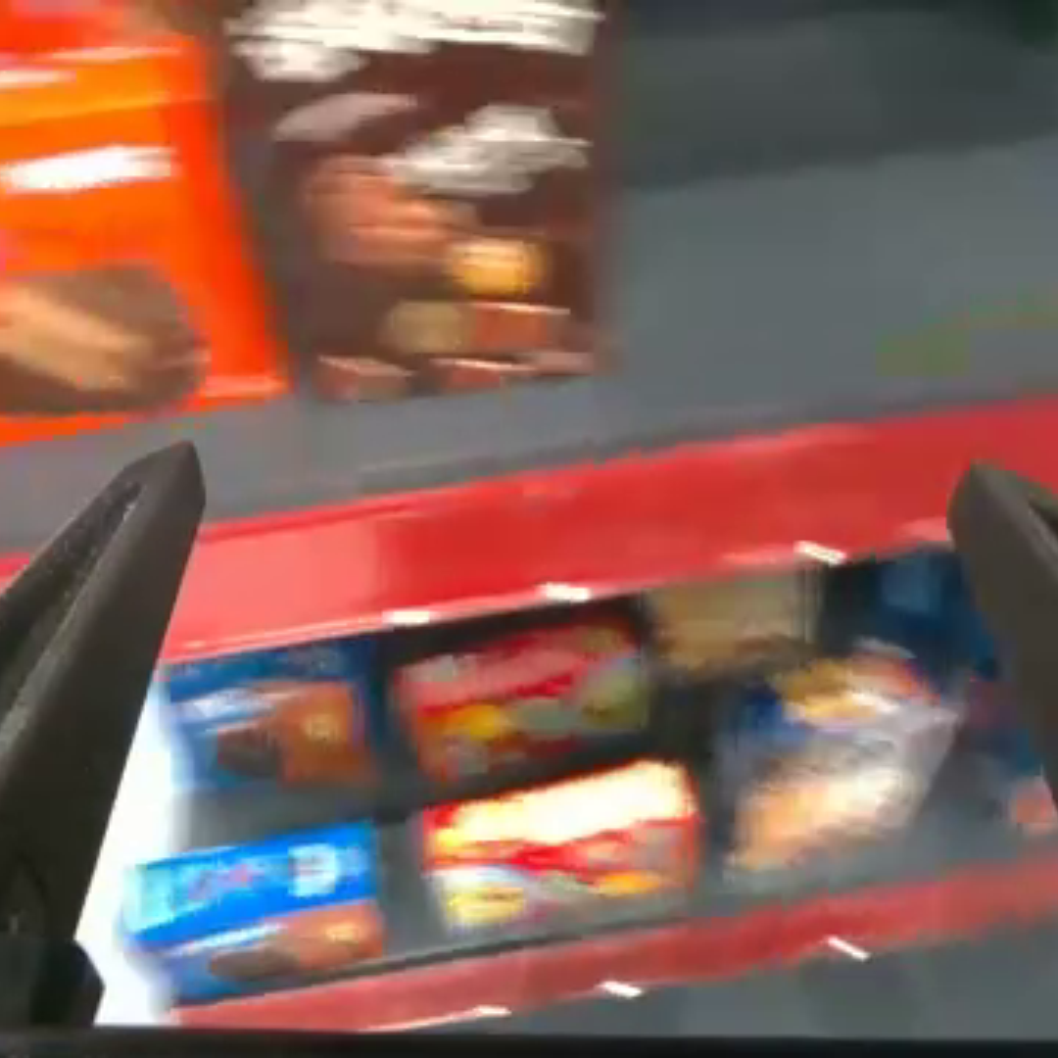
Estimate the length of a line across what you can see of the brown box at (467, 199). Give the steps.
True size ≈ 8.8 cm
Edge pixels: (242, 199), (601, 199)
Apparent size = 601 − 242 = 359 px
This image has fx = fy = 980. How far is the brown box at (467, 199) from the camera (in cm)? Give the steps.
Distance = focal length × true size ÷ apparent size = 980 × 8.8 ÷ 359 = 24.0 cm
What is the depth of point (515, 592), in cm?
27.8
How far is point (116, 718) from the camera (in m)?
0.100
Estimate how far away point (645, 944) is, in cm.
56.5
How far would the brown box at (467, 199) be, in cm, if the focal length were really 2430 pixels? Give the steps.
Distance = focal length × true size ÷ apparent size = 2430 × 8.8 ÷ 359 = 59.6 cm
